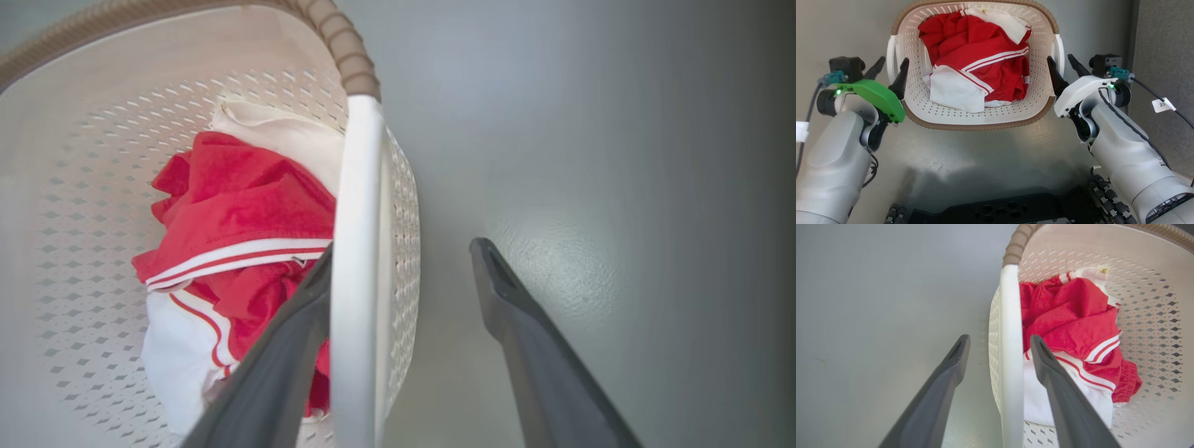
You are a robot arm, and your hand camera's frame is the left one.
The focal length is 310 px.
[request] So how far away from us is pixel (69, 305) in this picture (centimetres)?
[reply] 19.7cm
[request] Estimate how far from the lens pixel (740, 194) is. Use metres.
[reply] 0.162m
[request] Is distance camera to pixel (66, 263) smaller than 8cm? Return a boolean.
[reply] false
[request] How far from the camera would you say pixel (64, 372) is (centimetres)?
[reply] 18.6cm
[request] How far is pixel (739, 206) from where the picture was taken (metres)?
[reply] 0.162m
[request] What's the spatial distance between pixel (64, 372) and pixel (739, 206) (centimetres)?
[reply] 42.7cm
